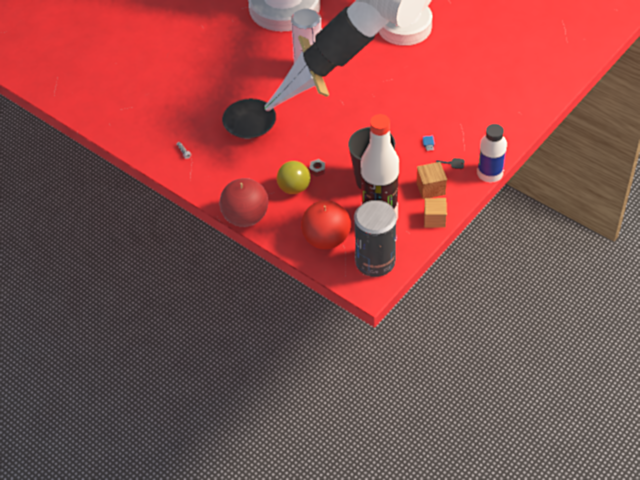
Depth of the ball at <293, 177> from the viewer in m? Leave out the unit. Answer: 2.06
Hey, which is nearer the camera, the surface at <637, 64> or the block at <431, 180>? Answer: block at <431, 180>
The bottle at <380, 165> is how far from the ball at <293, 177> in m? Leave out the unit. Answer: 0.19
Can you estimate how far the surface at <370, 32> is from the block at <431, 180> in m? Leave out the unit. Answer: 0.27
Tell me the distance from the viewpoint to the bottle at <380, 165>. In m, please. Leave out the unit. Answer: 1.93
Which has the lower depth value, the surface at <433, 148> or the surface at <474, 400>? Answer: surface at <433, 148>
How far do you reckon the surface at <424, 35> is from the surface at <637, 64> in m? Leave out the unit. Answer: 0.53
